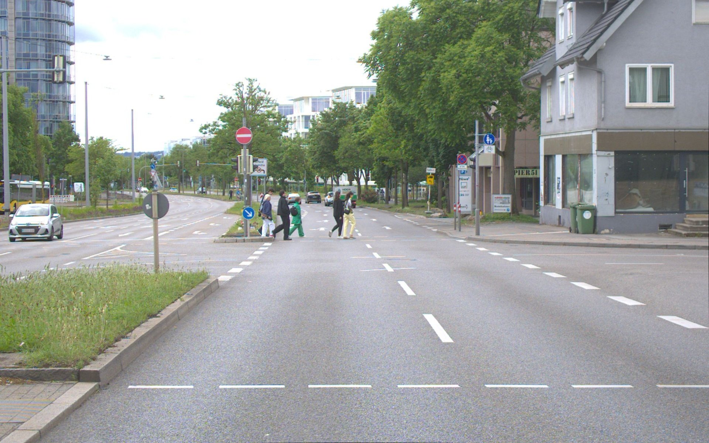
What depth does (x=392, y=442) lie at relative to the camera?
802 cm

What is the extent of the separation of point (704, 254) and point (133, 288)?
2294 centimetres

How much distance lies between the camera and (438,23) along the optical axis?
200 ft

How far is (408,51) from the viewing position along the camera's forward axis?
61471 millimetres

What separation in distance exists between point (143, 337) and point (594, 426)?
4922 millimetres

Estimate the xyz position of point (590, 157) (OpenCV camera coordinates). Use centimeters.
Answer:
(885, -222, 4701)

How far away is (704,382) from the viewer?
10.7m

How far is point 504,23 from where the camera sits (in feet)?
195

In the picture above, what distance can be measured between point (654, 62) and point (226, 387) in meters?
36.0

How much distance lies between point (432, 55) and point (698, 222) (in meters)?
20.8

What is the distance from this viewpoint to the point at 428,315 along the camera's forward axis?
1609 centimetres

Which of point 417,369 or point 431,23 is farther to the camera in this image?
point 431,23

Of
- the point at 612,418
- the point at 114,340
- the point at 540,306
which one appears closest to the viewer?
the point at 612,418

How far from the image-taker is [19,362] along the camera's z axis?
33.7ft

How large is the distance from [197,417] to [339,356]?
11.0 feet

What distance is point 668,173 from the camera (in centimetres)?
5042

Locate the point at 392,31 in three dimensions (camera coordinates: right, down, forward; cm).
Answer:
(203, -922, 6334)

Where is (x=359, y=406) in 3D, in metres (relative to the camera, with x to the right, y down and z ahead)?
(0.05, 1.39, 9.32)

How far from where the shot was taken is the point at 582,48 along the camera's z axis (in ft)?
153

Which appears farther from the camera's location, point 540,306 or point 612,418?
point 540,306

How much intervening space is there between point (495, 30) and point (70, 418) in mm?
51547

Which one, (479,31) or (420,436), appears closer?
(420,436)

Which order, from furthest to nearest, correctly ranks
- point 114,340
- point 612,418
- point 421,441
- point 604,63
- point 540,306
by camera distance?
point 604,63 → point 540,306 → point 114,340 → point 612,418 → point 421,441
